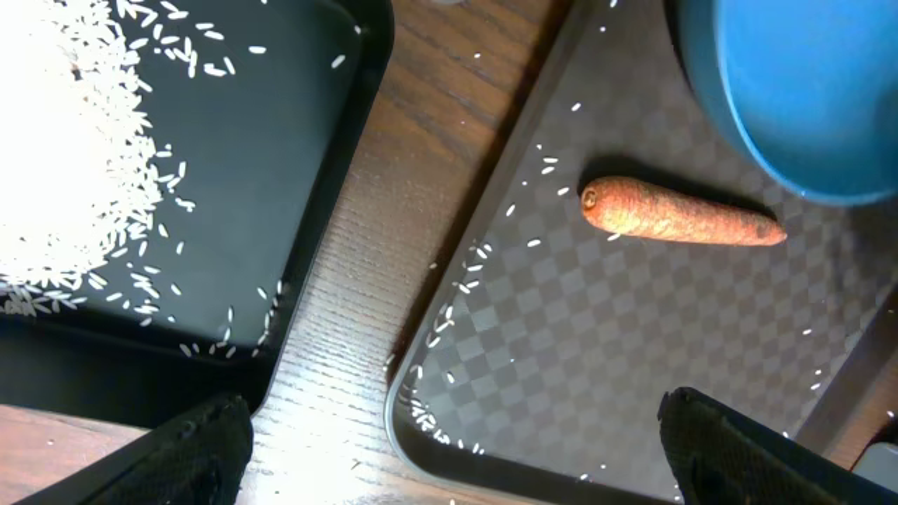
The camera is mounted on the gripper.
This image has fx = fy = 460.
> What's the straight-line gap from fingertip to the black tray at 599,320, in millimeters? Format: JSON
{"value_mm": 174}
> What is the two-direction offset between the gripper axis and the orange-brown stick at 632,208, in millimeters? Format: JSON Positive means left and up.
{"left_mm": -81, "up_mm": 1}
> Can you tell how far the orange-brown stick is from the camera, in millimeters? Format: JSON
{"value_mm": 204}
